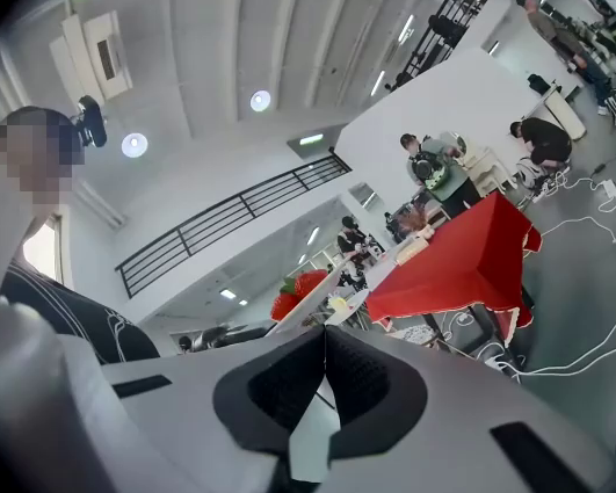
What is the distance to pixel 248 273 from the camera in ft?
15.057

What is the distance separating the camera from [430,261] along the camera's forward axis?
2.239ft

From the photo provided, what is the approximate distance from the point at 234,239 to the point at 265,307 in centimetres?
335.0

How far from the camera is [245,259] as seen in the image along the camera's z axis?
12.769ft

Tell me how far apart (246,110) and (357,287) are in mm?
5616

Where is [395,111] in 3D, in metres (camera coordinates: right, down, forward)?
(1.712, -2.762, 2.756)

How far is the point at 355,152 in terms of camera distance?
415.0 centimetres

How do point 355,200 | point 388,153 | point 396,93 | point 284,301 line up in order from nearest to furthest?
point 284,301, point 396,93, point 388,153, point 355,200

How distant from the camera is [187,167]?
3.710 metres

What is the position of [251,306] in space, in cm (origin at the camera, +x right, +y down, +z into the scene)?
(-195.1, 204.3, 573.4)

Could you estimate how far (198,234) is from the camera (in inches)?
131.23

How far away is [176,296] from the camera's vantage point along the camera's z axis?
2.847m

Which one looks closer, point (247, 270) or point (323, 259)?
point (247, 270)

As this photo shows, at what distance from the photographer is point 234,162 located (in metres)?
4.028

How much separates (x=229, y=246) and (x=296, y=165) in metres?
2.736

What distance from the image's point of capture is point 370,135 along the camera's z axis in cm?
351.6

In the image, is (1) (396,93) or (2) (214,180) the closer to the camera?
(1) (396,93)

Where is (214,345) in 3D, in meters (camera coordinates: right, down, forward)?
(-0.138, 0.142, 0.223)

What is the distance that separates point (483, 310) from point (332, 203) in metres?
3.874

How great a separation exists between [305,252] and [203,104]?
17.305 ft

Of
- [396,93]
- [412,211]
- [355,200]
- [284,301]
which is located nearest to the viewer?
[284,301]

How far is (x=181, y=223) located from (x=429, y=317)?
14.018ft
